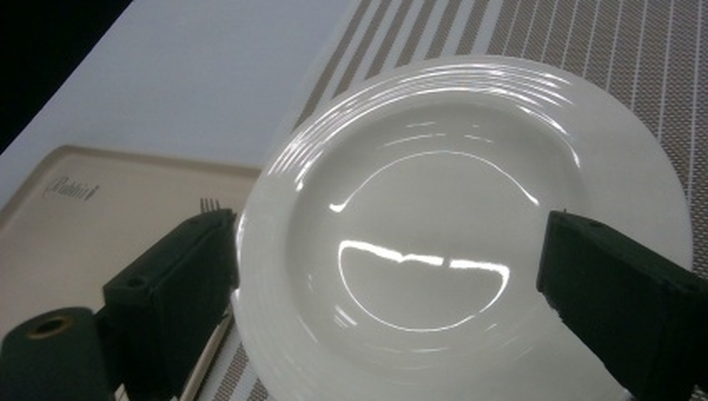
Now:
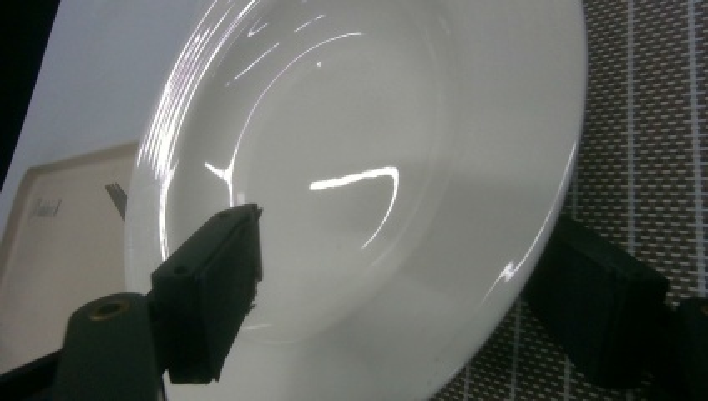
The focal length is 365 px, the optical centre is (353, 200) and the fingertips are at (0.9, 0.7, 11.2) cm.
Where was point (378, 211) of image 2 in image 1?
[479, 300]
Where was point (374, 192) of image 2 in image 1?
[483, 283]
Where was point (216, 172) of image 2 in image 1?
[331, 209]
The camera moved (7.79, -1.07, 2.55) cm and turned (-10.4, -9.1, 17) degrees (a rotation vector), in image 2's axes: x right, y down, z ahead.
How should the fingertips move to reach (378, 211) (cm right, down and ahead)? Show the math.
In image 1: (479, 300)
Lens distortion: small
Corrected for the turn = (479, 300) rotated by (10.4, 9.1, -17) degrees = (559, 185)
Shift in x = 559 - 378 = 181 px
Pixels from centre = 559 - 353 = 206 px
Depth = (focal length * move right - pixels from centre * move ahead) / shift = (365 * 7.79 - 206 * 2.55) / 181 = (2843.35 - 525.3) / 181 = 2318.05 / 181 = 12.8 cm
Right of the camera = (x - centre x) * depth / focal length = (378 - 353) * 12.8 / 365 = 0.9 cm
Down from the camera = (y - centre y) * depth / focal length = (211 - 200) * 12.8 / 365 = 0.4 cm
Offset = (right, down, depth) - fingertips = (0.9, 0.4, 12.8) - (0.9, 0.7, 11.2) = (0.0, -0.3, 1.6) cm
Would the fingertips close on that exact spot? no
